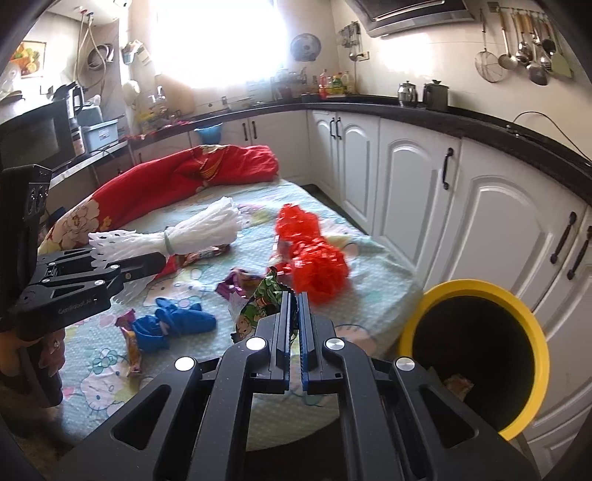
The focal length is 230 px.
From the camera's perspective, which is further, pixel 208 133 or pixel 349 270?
pixel 208 133

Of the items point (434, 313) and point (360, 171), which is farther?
point (360, 171)

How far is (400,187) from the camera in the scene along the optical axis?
76.7 cm

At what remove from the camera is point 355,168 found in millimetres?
1064

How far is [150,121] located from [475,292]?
217.6 centimetres

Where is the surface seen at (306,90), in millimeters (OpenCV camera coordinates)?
(114, -1331, 1653)

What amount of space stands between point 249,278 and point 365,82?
1.88 metres

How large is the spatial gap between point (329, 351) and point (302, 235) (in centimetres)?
21.7

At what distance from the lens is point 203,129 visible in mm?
1196

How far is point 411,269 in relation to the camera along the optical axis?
2.683ft

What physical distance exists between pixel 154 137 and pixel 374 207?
4.651ft

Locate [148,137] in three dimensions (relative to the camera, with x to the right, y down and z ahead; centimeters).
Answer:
(-96.0, -70.2, 116.0)

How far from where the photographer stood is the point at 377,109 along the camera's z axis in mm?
705

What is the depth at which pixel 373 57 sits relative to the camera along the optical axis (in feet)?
3.94

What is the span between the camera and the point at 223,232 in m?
0.17

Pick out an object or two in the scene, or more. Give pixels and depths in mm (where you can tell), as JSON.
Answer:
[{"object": "red quilt", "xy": [167, 185], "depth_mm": 508}, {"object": "bin", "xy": [459, 385]}, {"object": "green snack wrapper", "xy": [265, 300], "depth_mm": 142}]

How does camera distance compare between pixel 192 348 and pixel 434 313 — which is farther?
pixel 434 313

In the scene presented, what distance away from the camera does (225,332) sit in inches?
8.69
